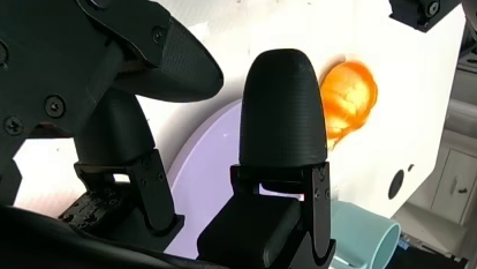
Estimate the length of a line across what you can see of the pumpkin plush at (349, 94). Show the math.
Real size ~ 7.8 cm
Edges: (344, 60), (355, 131)
Size in the image = sqrt((355 - 344)**2 + (131 - 60)**2) = 72 px
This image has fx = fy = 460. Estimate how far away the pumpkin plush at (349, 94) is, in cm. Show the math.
Depth = focal length * real size / size in the image = 460 * 7.8 / 72 = 49.8 cm
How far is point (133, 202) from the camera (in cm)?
12.5
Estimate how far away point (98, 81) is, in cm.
8.1
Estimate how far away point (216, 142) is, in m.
0.376
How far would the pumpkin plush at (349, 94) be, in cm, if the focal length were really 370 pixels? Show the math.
Depth = focal length * real size / size in the image = 370 * 7.8 / 72 = 40.1 cm
